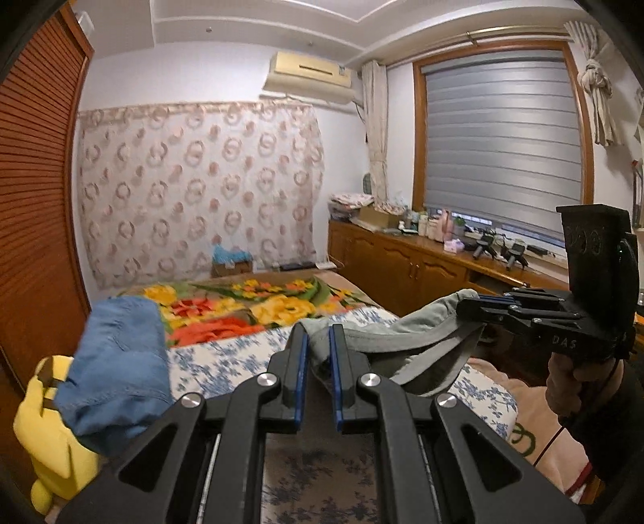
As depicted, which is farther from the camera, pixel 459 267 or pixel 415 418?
pixel 459 267

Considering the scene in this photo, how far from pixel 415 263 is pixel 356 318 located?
1.15 m

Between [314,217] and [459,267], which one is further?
[314,217]

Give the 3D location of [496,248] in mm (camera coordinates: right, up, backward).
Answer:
(1152, 127, -1321)

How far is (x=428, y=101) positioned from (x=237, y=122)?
167.0 cm

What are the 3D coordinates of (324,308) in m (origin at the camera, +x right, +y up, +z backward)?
(0.021, -0.202, -1.214)

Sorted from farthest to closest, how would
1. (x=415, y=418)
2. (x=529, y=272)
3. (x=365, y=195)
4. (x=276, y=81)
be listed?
(x=365, y=195), (x=276, y=81), (x=529, y=272), (x=415, y=418)

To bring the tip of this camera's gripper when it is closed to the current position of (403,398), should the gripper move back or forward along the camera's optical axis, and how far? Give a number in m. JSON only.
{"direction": "back", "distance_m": 0.064}

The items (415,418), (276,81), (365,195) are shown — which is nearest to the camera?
(415,418)

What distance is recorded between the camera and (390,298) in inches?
73.74

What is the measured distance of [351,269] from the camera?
2.29 meters

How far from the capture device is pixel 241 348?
467 mm

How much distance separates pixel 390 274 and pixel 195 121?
79.56 inches

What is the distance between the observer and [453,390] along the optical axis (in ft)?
1.20

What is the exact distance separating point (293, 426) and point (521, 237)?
1.86 metres

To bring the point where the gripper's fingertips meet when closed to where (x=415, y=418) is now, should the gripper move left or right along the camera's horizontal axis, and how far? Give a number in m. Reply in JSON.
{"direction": "right", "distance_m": 0.029}

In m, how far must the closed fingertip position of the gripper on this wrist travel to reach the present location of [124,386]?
0.27

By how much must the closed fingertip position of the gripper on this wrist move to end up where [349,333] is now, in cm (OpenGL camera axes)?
(1.7, -0.2, -0.5)

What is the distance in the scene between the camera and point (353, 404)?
68mm

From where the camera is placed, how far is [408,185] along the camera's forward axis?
2.04 metres

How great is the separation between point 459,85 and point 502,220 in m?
1.15

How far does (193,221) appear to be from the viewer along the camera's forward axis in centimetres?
186.4

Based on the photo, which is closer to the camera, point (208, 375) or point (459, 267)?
point (208, 375)

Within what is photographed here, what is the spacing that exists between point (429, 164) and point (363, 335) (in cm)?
216.1

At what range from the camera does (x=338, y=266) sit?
247.5cm

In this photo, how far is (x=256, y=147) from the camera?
75.85 inches

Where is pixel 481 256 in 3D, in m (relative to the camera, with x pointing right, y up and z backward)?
(1.059, 0.072, -1.381)
